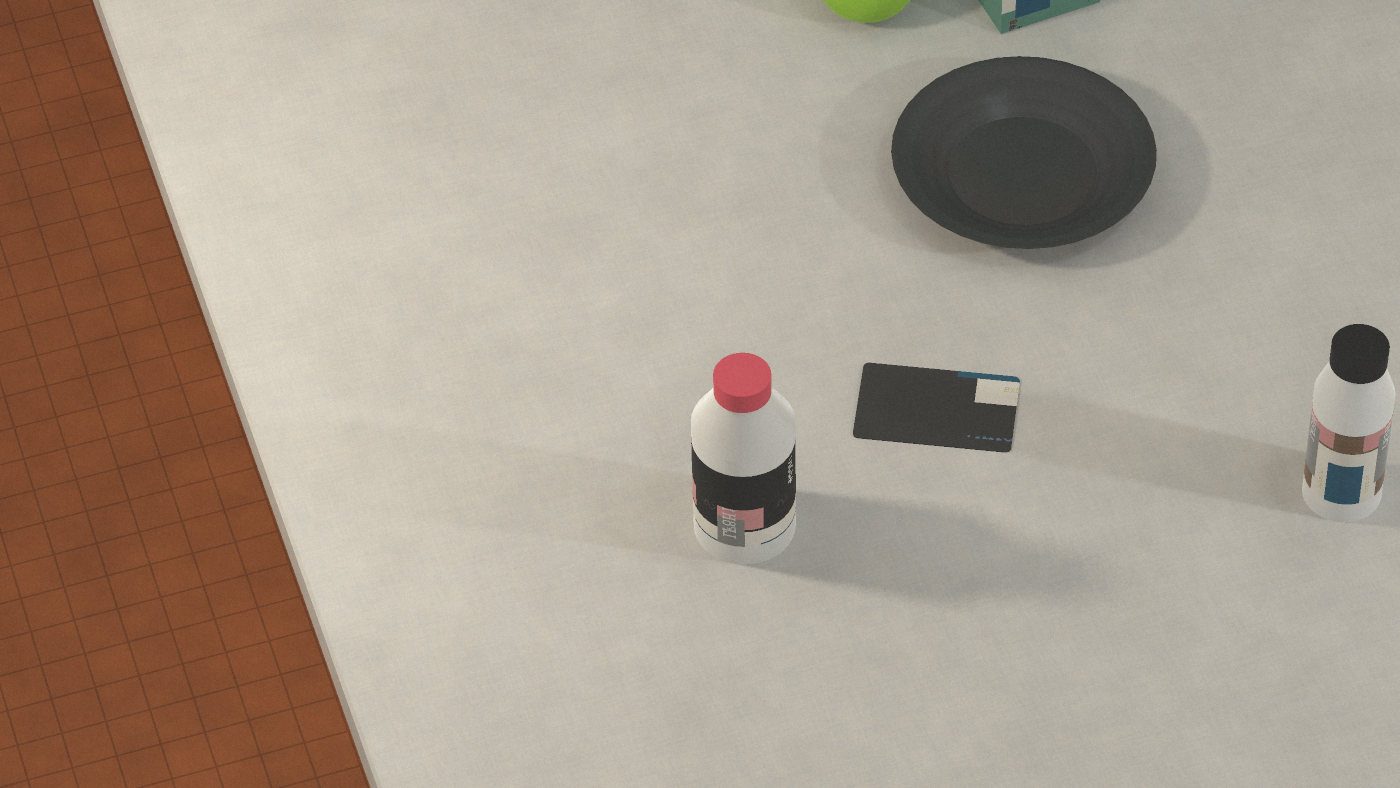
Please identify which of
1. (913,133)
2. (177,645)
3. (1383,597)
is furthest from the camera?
(177,645)

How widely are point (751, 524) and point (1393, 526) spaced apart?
343mm

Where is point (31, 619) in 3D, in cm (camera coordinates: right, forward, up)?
(-49.8, 363.6, -16.8)

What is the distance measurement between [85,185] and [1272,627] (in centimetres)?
161.5

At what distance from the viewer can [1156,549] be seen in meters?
2.58

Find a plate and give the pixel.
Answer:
[1024,152]

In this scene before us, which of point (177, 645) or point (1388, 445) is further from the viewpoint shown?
point (177, 645)

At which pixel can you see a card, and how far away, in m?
[936, 407], 2.649 m

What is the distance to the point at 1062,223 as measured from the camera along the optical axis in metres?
2.73

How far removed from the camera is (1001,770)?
2490 mm

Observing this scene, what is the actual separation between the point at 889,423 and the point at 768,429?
0.14 m

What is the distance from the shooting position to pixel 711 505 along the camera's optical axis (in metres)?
2.55

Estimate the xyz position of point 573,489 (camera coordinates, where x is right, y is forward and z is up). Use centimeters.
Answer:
(-6.8, 261.7, -5.1)

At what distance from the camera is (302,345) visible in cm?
268.7

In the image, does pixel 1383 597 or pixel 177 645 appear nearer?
pixel 1383 597

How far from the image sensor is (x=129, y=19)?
2855 mm

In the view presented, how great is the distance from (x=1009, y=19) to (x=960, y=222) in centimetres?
16.7

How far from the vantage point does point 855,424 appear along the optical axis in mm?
2642

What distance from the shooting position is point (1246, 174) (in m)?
2.76
